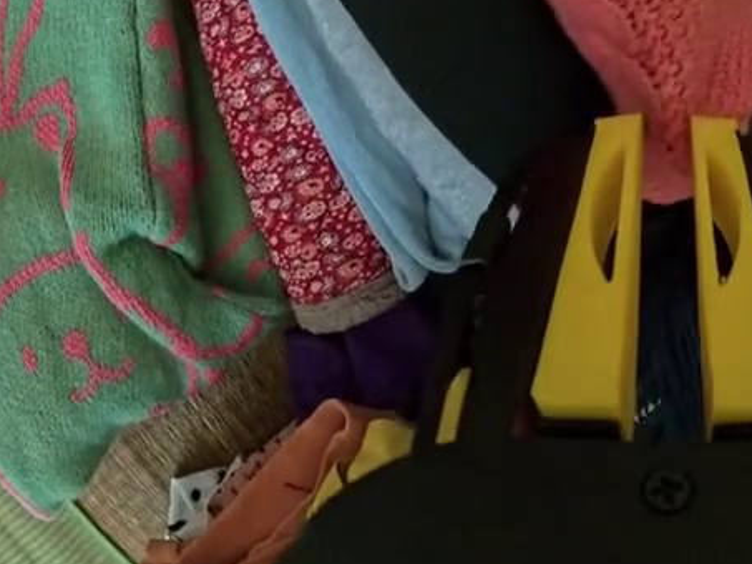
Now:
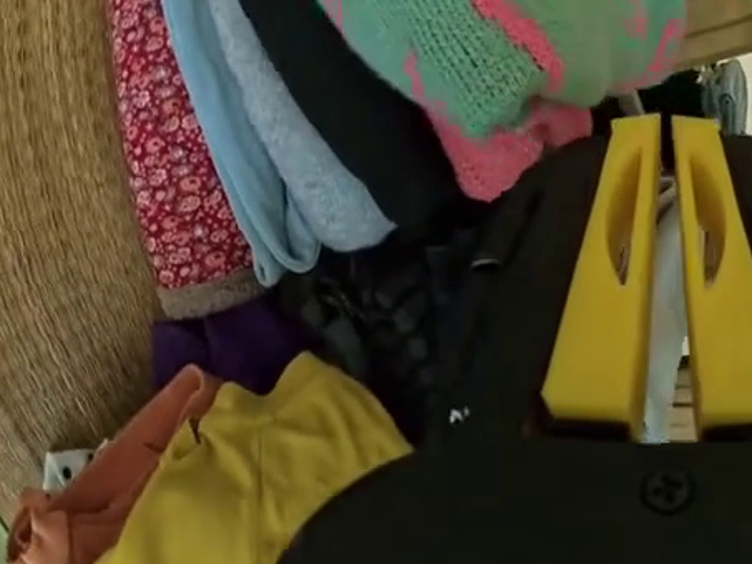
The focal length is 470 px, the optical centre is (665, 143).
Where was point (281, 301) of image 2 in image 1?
[427, 299]
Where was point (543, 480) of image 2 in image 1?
on the gripper
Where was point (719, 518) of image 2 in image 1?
on the gripper
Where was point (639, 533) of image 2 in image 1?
on the gripper
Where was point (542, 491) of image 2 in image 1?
on the gripper
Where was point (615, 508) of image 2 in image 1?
on the gripper
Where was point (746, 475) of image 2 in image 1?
on the gripper
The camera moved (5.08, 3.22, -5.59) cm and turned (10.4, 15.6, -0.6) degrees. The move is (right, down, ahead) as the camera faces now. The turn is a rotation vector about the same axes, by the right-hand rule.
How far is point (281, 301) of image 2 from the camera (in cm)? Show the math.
Match in image 1: (427, 299)
Lens distortion: too large to triangulate
Estimated depth: about 26.1 cm
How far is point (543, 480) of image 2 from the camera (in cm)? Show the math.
Match in image 1: it moves with the camera, so can't triangulate
Estimated depth: about 4.8 cm
